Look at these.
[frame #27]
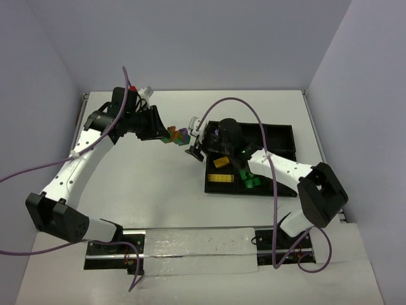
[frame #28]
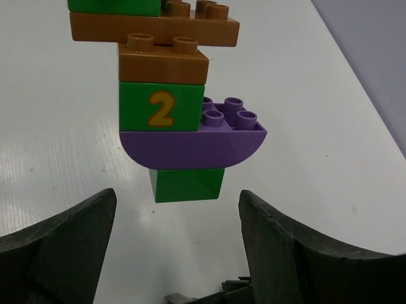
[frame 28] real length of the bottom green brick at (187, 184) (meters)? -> 0.031 m
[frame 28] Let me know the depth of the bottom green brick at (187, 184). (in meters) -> 0.125 m
